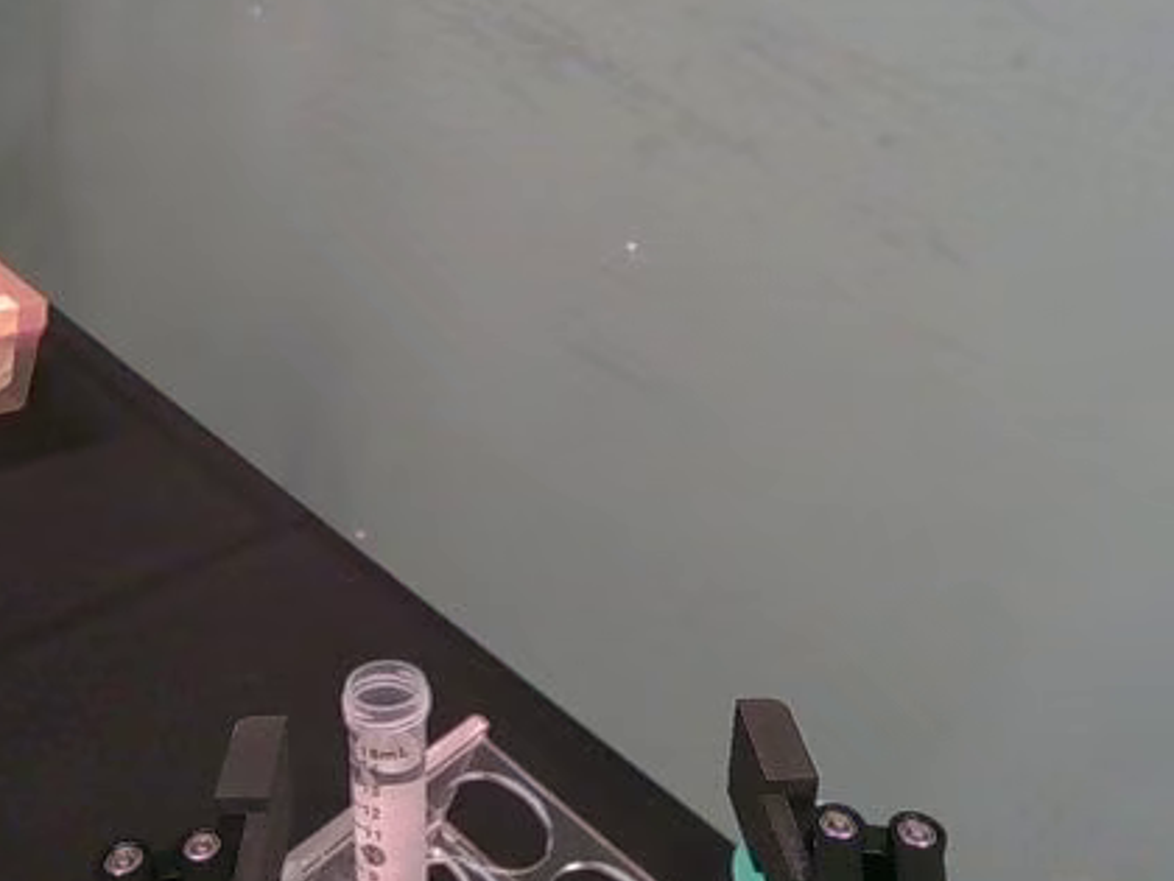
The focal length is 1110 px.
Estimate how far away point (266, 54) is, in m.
0.921
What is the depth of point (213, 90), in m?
0.963
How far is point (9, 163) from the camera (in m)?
1.156
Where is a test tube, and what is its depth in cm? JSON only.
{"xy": [387, 792], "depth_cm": 23.5}
